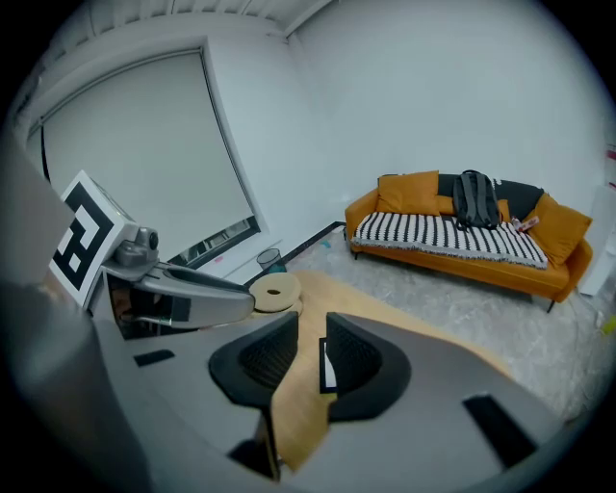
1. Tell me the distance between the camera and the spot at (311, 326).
420 millimeters
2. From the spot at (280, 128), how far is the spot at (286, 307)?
1527 millimeters
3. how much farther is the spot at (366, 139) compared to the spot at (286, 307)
764 millimeters
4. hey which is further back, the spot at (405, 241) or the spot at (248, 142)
the spot at (248, 142)
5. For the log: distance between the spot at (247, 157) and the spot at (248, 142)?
141 millimeters
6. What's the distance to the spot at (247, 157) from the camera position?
1074 millimeters
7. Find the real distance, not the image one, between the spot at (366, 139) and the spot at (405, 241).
1058 millimeters
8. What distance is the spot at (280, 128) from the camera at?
1172 millimeters
